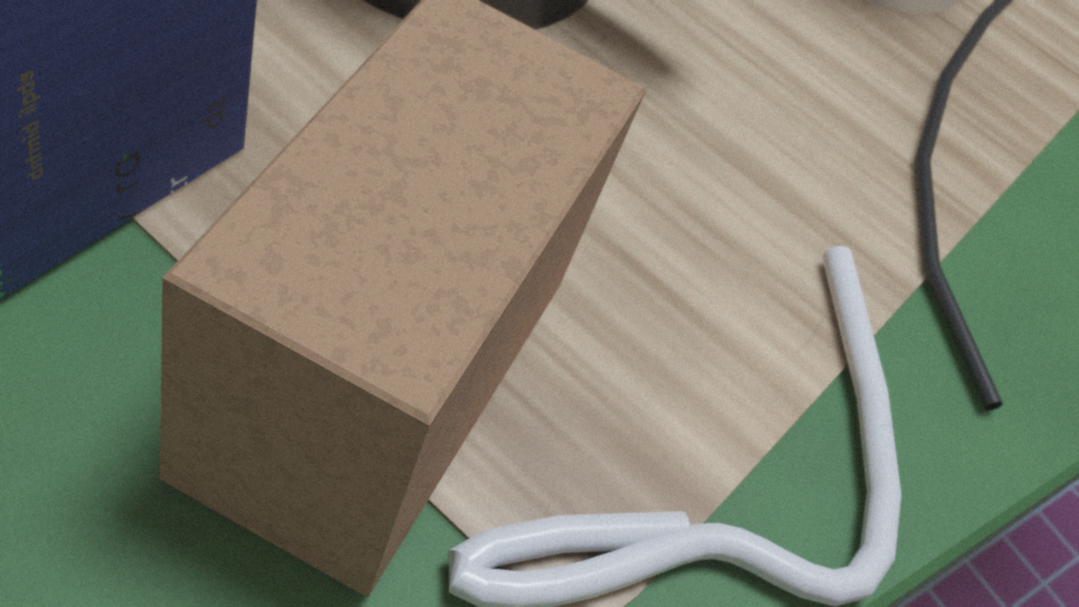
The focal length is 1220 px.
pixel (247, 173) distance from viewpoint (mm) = 241
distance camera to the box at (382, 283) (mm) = 163
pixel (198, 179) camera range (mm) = 238
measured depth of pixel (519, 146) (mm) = 184
